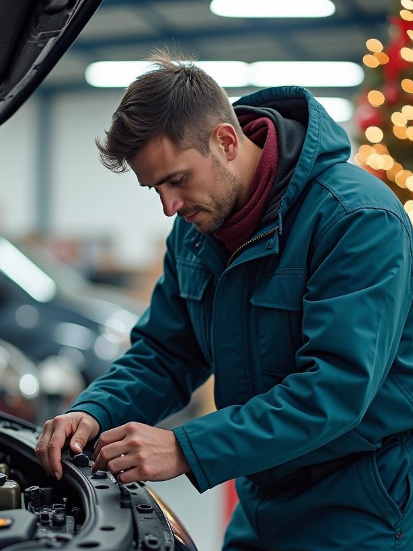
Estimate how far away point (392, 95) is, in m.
3.826
